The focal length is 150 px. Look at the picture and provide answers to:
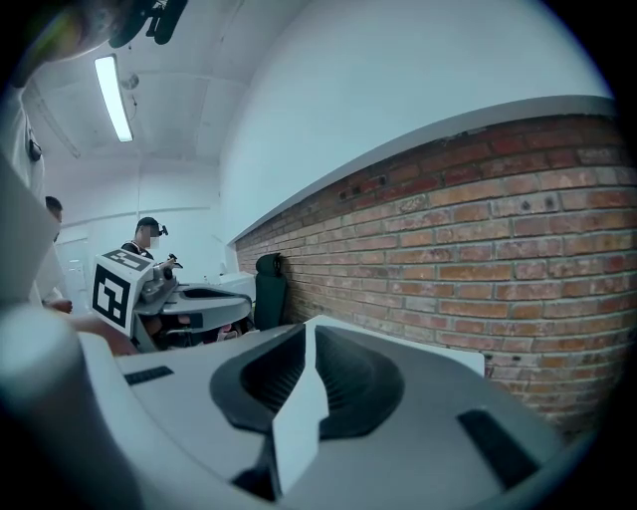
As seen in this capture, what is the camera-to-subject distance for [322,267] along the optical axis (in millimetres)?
827

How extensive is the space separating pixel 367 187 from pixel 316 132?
12.41 inches

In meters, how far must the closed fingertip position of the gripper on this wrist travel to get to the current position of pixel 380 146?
0.499

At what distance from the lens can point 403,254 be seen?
0.492 meters

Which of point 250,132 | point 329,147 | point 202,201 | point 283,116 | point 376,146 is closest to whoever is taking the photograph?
point 376,146

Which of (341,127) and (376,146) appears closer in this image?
(376,146)

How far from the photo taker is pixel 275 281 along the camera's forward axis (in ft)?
3.399

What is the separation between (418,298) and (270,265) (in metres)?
0.900

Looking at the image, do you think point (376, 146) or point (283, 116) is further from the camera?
point (283, 116)

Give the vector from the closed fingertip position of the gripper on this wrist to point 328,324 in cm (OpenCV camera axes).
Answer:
(9.5, 31.9, 65.1)

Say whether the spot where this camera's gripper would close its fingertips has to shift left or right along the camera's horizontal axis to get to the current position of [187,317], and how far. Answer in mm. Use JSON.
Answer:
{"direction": "left", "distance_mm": 132}

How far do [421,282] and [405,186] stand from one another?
0.338 metres

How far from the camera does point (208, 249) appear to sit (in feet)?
7.085

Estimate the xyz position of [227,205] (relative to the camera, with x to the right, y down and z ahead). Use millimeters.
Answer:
(-1173, -676, 1858)

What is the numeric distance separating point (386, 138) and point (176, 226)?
2764 millimetres

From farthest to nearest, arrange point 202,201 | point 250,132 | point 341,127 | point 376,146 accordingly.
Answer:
point 202,201
point 250,132
point 341,127
point 376,146

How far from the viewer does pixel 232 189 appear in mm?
1583

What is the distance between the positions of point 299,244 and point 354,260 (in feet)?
1.402

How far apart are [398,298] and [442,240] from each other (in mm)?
264

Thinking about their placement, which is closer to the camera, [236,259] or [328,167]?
[328,167]

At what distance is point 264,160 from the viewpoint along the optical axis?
2.899 ft

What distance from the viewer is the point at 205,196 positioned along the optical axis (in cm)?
213.1

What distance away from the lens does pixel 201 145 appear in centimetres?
175.9

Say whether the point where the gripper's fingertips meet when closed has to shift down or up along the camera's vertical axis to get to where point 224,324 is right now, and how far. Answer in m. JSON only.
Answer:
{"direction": "down", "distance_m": 0.031}

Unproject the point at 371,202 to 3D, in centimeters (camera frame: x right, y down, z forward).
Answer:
(23.6, -20.7, 55.7)

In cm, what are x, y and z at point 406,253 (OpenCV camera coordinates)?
(33.5, -0.4, 48.4)

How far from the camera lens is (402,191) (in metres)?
0.459
